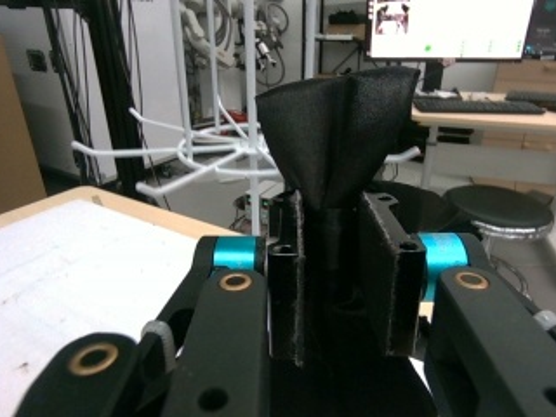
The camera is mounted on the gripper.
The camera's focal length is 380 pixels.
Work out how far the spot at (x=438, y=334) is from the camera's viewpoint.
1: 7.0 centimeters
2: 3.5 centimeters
1: 7.0 centimeters
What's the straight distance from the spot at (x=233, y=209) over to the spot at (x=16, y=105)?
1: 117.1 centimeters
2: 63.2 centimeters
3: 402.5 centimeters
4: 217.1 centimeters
1: 117.1 centimeters
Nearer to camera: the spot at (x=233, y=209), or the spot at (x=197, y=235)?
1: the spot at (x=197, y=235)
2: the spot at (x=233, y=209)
1: the spot at (x=197, y=235)
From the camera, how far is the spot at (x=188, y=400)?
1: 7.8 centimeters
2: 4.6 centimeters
2: 4.6 centimeters
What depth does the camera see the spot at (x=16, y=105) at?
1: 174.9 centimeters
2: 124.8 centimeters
1: 174.9 centimeters
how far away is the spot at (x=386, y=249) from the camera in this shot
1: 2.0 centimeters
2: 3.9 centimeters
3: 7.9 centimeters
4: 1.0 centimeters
3: 7.9 centimeters
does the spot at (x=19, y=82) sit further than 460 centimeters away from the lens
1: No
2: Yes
1: No
